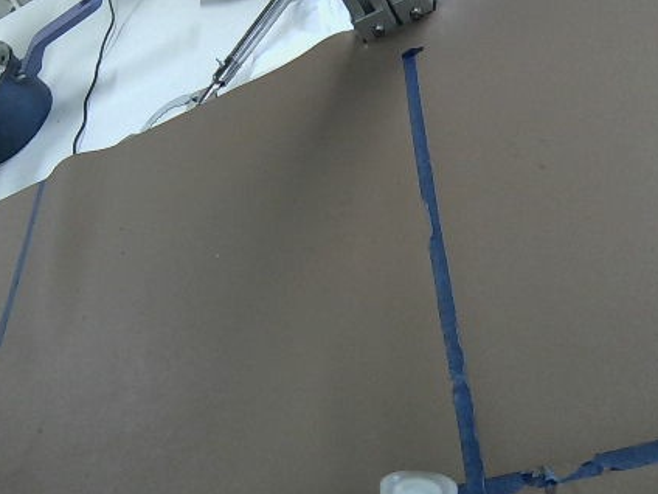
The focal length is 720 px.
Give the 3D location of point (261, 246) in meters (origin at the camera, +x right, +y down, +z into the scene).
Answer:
(-0.049, 0.000, 0.523)

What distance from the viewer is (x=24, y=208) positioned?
72.2 cm

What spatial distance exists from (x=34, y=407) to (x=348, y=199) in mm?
287

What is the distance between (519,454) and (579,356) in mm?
59

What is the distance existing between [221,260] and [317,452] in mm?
185

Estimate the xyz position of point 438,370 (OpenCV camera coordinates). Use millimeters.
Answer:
(61, 69, 395)

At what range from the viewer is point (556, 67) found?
18.65 inches

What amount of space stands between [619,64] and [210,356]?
0.33 metres

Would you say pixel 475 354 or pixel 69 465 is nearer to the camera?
pixel 475 354

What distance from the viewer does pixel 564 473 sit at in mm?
332

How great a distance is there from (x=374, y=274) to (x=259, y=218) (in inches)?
4.83

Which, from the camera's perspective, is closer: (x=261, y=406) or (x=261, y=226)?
(x=261, y=406)

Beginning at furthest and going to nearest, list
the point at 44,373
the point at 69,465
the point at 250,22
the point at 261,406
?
the point at 250,22, the point at 44,373, the point at 69,465, the point at 261,406

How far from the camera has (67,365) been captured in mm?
559

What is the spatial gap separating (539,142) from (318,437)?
225 mm

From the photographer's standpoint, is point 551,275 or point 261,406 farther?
point 261,406

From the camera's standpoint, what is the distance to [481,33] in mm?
527

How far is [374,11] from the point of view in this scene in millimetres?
560

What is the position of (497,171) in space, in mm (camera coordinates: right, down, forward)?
(106, -47, 450)

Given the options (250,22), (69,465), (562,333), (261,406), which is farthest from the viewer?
(250,22)

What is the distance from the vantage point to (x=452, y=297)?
1.366 feet

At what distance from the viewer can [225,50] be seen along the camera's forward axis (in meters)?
0.90

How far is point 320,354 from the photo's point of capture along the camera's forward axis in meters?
0.44
